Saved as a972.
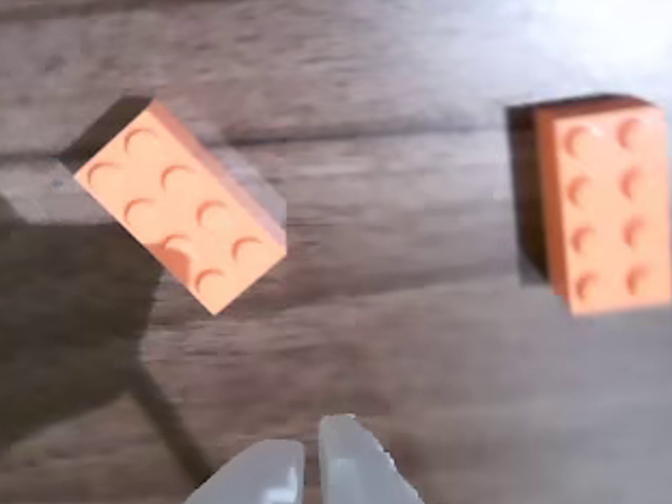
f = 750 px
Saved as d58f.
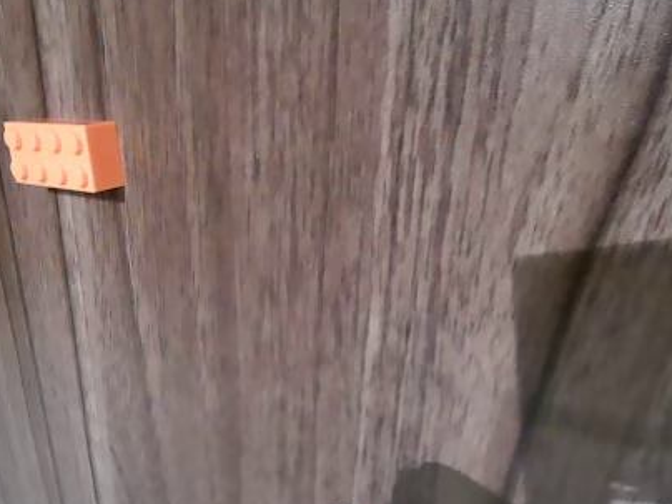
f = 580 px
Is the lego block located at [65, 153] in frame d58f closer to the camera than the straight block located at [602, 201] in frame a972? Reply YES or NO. NO
